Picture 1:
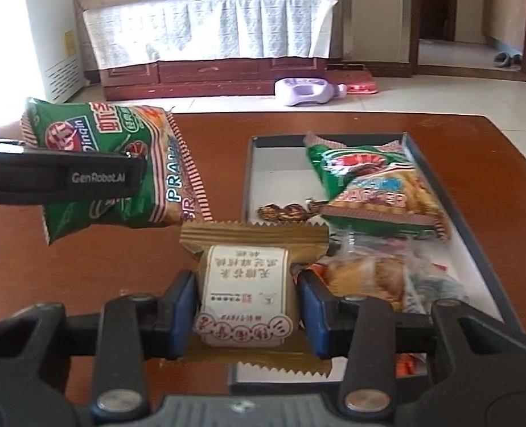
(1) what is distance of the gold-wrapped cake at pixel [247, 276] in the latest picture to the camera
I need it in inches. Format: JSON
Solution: {"estimate_in": 4.7}
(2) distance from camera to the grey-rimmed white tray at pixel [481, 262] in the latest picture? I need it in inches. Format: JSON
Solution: {"estimate_in": 10.4}
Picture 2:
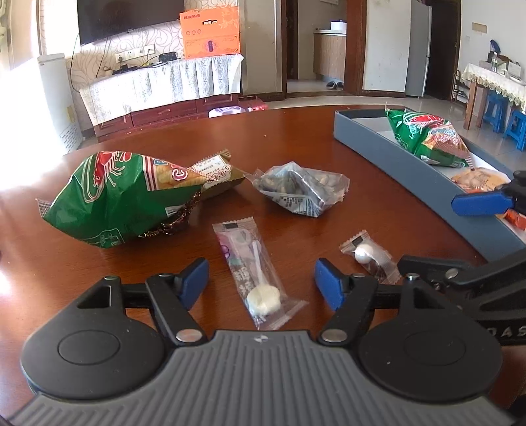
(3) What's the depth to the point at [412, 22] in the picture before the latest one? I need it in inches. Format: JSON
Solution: {"estimate_in": 81.4}
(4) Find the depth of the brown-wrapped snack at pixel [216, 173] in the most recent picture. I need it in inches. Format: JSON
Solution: {"estimate_in": 8.9}
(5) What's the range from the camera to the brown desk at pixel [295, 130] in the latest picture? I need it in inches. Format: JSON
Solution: {"estimate_in": 14.5}
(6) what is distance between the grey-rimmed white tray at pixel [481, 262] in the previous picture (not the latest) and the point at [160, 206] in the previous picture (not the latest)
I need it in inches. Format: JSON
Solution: {"estimate_in": 8.6}
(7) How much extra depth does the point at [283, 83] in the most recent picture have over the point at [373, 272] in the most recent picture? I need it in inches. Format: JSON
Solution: {"estimate_in": 77.8}
